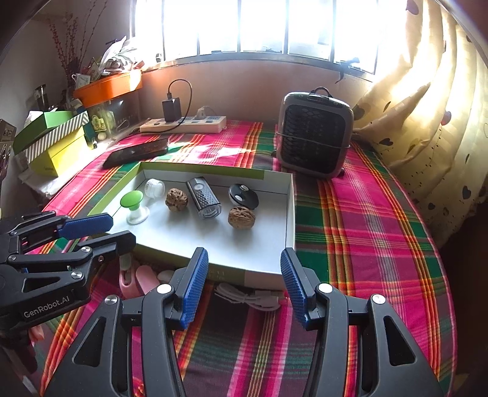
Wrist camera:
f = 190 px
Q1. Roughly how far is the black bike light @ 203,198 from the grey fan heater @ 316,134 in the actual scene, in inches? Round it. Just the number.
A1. 7

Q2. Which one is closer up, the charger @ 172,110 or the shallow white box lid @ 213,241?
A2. shallow white box lid

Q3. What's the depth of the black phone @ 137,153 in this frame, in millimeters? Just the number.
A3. 356

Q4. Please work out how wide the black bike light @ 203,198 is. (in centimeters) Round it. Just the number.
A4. 3

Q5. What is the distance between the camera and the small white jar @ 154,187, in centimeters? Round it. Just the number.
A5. 24

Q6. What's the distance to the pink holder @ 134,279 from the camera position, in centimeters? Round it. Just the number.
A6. 14

